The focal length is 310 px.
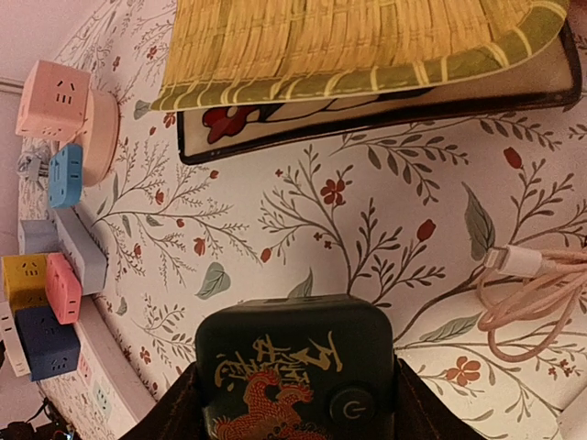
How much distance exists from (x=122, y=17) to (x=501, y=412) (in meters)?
0.47

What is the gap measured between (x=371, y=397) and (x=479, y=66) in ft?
0.33

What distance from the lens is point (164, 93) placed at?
15.7 centimetres

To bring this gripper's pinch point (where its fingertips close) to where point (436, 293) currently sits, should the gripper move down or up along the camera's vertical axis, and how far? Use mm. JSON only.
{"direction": "up", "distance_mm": 19}

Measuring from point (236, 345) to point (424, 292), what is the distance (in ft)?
0.29

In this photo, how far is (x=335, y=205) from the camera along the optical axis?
0.15m

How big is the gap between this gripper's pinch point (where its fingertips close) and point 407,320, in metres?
0.06

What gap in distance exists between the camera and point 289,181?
6.37 inches

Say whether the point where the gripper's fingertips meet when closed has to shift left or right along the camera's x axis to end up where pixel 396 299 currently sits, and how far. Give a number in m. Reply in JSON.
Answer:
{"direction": "right", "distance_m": 0.045}

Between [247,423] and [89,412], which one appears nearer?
[247,423]

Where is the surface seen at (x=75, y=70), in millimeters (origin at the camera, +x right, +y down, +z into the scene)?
(-209, -141, 225)

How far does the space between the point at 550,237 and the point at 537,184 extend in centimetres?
2.3

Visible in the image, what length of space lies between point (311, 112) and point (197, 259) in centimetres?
12.0

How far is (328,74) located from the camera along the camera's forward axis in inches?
4.12

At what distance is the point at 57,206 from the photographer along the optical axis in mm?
238

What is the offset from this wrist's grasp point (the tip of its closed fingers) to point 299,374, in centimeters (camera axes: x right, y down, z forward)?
(0.0, -1.1, -1.8)

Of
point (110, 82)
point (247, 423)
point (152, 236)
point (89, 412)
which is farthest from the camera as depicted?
point (89, 412)

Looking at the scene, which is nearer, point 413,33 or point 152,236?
point 413,33

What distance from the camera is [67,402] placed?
39.5 centimetres

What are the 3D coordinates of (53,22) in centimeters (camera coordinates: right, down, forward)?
(-41.4, -33.6, 35.1)

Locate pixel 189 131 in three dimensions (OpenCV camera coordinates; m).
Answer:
(-0.063, -0.052, 0.176)

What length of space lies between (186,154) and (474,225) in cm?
15.7

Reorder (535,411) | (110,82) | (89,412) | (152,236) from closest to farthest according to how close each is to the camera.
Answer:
(535,411), (152,236), (110,82), (89,412)

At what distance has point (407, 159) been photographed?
0.13m

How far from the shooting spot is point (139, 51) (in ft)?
0.80

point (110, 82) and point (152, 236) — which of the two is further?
point (110, 82)

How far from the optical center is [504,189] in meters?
0.11
